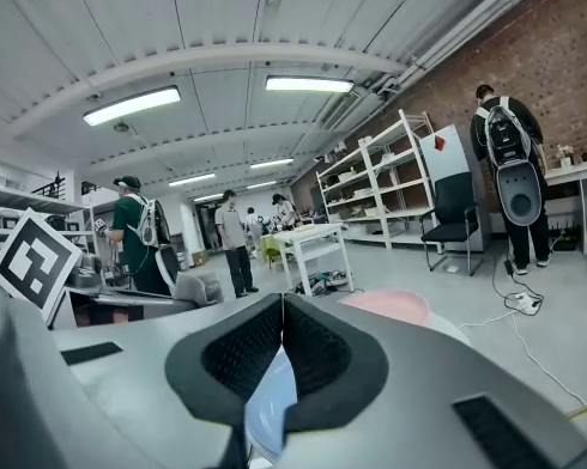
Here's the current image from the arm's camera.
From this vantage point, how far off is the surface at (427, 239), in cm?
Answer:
160.3
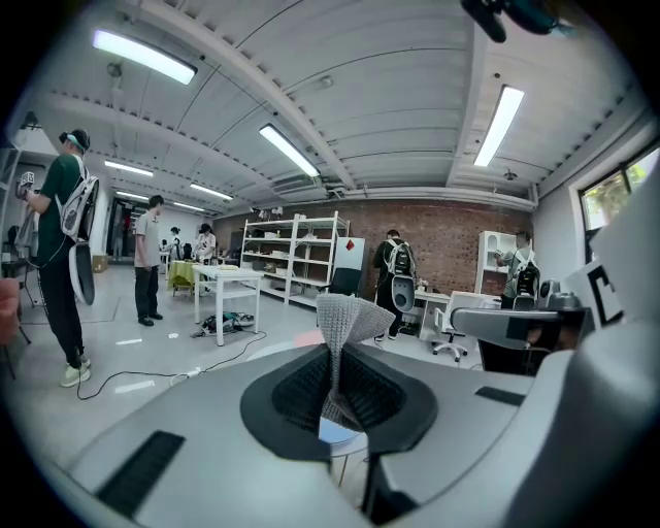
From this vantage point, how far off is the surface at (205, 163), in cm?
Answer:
241.9
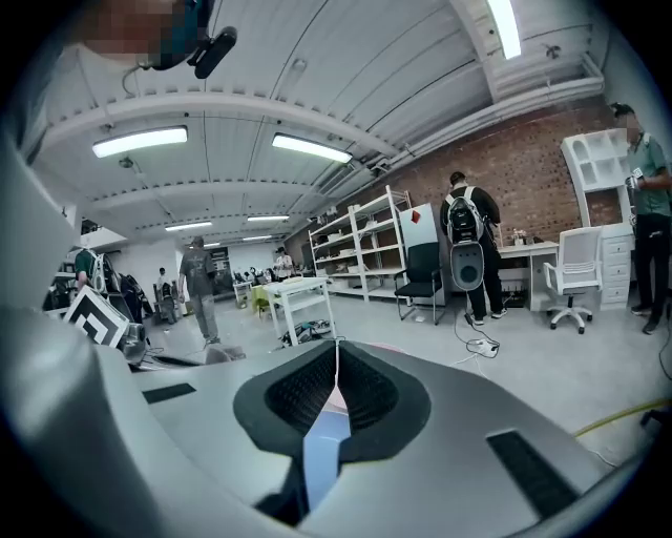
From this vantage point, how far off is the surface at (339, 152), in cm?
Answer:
200.3
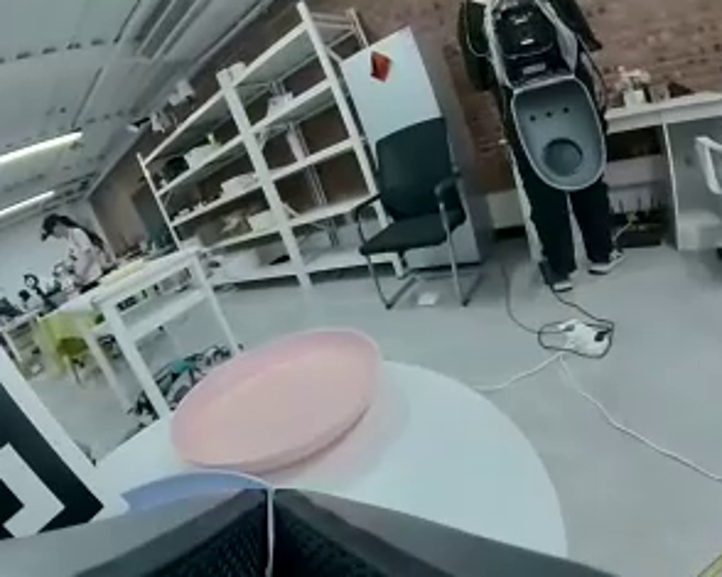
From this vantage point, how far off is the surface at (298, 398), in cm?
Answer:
39.5
